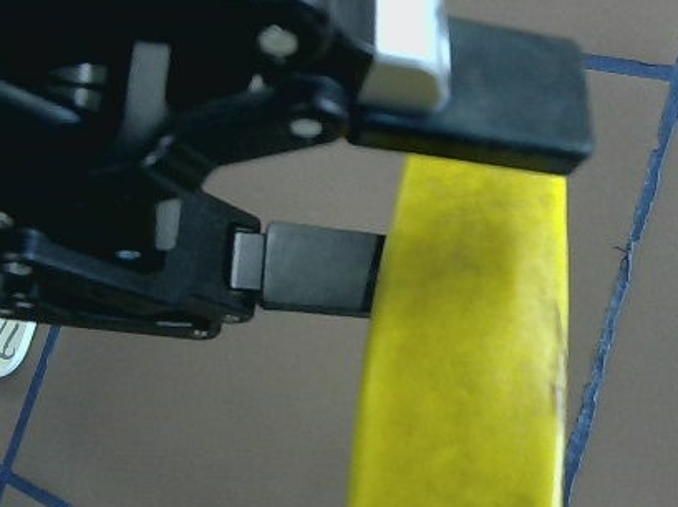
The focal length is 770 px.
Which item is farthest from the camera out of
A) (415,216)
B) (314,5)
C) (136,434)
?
(136,434)

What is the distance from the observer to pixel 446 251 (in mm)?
143

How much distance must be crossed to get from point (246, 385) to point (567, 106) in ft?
1.413

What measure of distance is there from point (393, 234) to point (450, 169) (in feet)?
0.055

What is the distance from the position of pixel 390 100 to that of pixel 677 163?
366 millimetres

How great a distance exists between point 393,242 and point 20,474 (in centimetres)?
54.9

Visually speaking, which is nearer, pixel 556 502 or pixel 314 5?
pixel 314 5

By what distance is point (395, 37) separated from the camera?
11.7cm

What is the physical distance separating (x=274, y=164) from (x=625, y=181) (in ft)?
0.796

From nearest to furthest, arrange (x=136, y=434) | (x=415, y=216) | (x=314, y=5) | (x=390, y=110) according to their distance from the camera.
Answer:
(x=314, y=5) < (x=390, y=110) < (x=415, y=216) < (x=136, y=434)

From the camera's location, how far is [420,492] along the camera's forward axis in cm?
13.0

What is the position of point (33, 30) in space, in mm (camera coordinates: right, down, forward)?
(-42, -31, 106)

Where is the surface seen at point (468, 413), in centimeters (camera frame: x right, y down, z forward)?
(2.2, 2.7, 13.2)

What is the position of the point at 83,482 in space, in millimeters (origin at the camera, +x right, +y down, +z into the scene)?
(-186, 167, 579)

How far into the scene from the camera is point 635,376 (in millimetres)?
429

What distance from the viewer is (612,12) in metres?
0.465

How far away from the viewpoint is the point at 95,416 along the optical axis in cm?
58.4

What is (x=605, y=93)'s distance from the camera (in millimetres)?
459

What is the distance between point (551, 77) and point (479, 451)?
0.218 feet

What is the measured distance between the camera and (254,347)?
21.10 inches

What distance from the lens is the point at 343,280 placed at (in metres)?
0.219

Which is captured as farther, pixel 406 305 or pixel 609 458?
pixel 609 458

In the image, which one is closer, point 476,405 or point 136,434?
point 476,405
